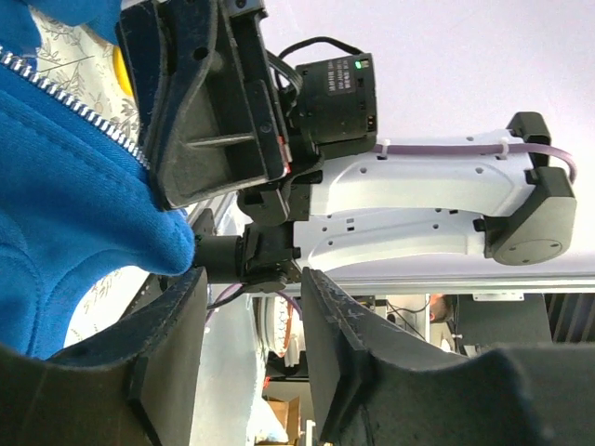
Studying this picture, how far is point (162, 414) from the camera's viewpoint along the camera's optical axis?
0.234 ft

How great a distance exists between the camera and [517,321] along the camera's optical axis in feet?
3.324

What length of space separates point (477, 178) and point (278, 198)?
165mm

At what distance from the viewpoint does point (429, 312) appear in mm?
1058

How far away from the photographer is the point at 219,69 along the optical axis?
0.636ft

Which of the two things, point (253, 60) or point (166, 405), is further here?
point (253, 60)

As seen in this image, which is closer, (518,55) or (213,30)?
(213,30)

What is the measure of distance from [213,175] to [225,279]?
1.089ft

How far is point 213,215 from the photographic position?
59.8 centimetres

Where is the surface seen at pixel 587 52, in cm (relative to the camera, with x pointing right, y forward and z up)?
(46.5, 68.8, 27.6)

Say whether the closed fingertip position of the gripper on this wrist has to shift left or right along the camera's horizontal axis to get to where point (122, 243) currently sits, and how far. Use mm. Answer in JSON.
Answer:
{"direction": "left", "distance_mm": 44}

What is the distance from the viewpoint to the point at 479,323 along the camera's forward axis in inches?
40.28

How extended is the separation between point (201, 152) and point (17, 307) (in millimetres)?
93

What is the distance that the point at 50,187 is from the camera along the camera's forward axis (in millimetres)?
112

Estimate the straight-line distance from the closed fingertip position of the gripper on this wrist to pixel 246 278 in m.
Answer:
0.346

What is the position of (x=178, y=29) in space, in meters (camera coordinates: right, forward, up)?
(-0.058, 0.188, 0.094)

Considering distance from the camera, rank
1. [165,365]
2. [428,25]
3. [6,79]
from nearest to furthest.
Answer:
[165,365]
[6,79]
[428,25]

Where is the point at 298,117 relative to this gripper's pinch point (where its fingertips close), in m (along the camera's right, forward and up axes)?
(0.016, 0.130, 0.092)

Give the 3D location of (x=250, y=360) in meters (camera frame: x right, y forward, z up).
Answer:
(-0.106, 0.866, -0.299)

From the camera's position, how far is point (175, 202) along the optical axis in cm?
14.0

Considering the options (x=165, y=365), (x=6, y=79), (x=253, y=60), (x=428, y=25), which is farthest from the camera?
(x=428, y=25)

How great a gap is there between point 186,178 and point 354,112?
0.153 metres

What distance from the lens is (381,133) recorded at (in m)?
0.753

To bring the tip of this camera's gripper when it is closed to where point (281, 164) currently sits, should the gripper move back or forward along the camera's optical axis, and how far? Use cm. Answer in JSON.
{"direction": "forward", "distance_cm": 5.9}

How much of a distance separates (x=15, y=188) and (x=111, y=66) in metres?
0.275

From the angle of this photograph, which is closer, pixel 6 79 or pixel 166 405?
pixel 166 405

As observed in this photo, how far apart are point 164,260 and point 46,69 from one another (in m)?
0.201
